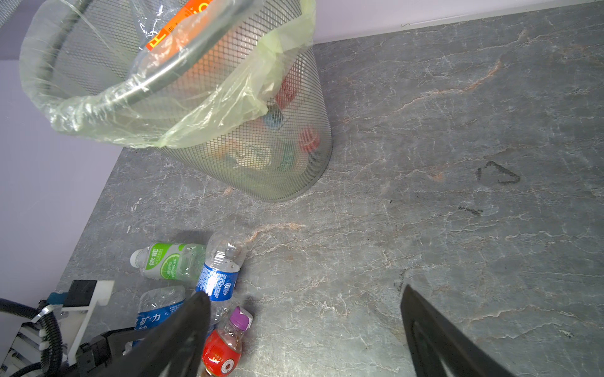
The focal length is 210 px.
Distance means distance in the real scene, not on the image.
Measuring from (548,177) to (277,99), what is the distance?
1.202ft

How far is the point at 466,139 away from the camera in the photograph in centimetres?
33.0

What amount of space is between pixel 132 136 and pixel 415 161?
0.359 m

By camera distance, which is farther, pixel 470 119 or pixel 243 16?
pixel 470 119

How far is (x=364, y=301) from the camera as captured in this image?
0.980 feet

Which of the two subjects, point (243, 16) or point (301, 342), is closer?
point (243, 16)

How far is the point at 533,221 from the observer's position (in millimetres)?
271

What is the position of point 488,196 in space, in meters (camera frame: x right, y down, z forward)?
(0.255, 0.019, 0.296)

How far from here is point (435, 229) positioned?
0.988 ft

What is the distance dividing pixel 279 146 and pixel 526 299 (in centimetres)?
33.9

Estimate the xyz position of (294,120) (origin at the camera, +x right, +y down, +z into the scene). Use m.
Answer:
(-0.012, -0.068, 0.251)

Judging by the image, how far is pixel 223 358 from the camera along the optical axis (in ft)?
0.937

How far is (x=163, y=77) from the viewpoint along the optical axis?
0.127 metres

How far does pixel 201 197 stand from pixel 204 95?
357 millimetres

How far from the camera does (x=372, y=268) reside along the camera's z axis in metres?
0.309

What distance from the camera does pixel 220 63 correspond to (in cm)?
13.8

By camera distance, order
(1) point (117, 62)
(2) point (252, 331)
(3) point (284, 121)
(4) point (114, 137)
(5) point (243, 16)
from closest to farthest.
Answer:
(5) point (243, 16) < (4) point (114, 137) < (3) point (284, 121) < (1) point (117, 62) < (2) point (252, 331)

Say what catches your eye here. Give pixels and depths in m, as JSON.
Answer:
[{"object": "bin", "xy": [261, 156], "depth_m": 0.258}, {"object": "purple cap", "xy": [240, 319], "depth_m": 0.314}, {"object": "blue label", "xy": [217, 277], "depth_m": 0.321}]
